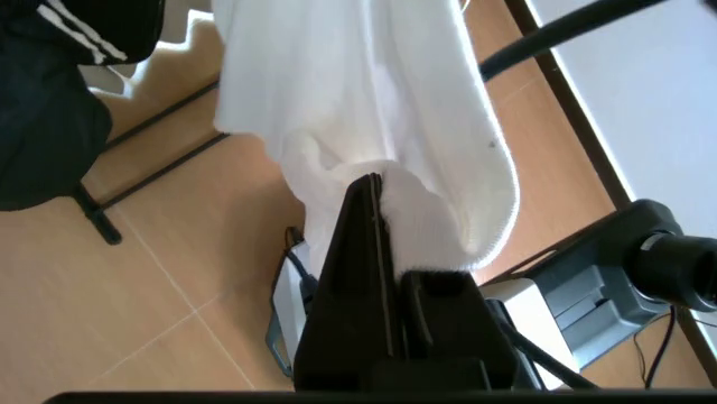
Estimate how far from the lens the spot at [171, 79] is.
116.3 centimeters

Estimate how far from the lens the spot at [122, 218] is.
117.4 centimeters

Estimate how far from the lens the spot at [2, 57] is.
35.6 centimeters

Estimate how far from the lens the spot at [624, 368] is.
156.5 centimeters

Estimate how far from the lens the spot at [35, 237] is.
112.2 centimeters

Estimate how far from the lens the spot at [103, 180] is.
113.9 centimeters

